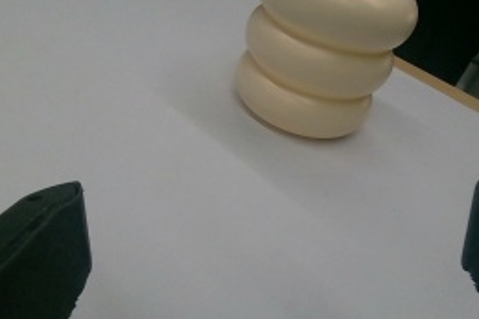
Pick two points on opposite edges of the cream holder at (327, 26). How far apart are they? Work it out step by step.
Physical span ≈ 9.4 cm
Opposite edges: (250, 21), (388, 71)
Span in the image = √((388 − 250)² + (71 − 21)²) = 147 px
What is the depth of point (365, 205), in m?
0.240
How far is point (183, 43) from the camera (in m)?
0.348
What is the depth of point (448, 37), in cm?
156.4
